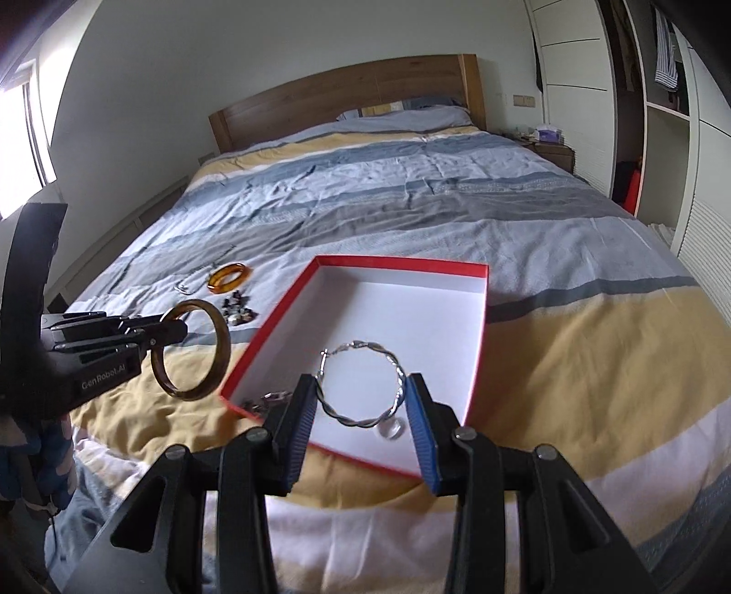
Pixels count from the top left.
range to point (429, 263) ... 29.2 cm.
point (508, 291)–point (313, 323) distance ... 22.0 cm.
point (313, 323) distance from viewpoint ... 31.3 cm.
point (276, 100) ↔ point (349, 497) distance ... 204.6 cm.
